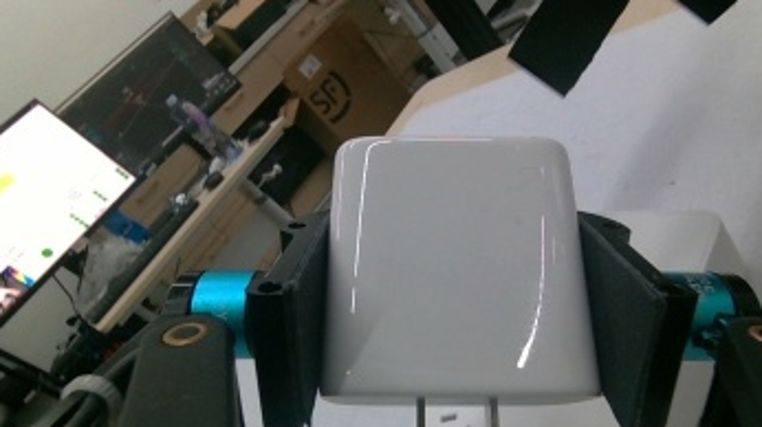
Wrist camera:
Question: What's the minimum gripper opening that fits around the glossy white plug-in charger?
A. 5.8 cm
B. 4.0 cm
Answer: B

